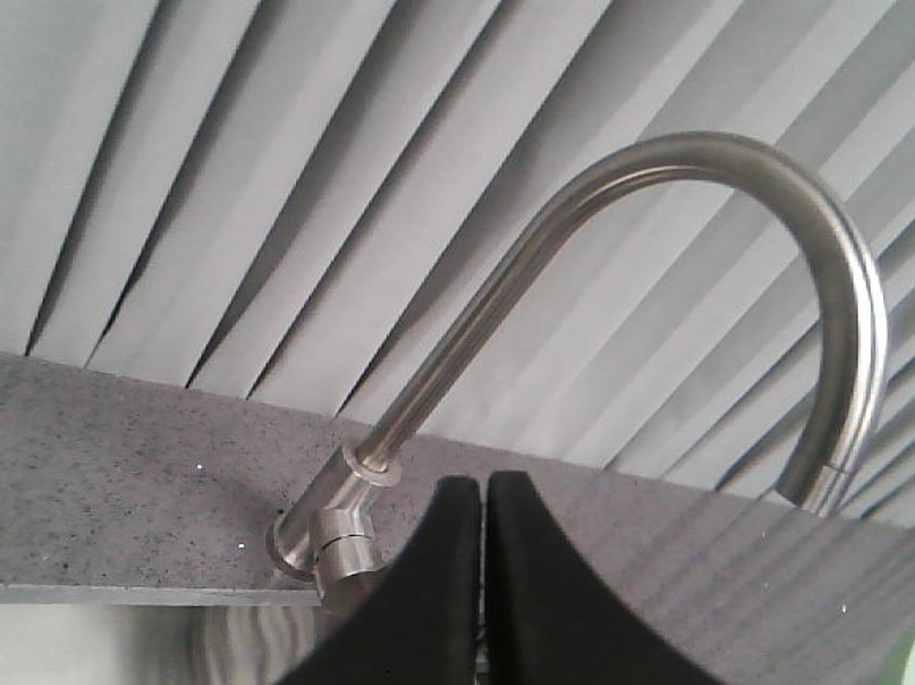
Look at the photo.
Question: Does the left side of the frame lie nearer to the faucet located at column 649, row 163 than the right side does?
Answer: no

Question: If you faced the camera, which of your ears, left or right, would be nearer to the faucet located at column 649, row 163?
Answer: left

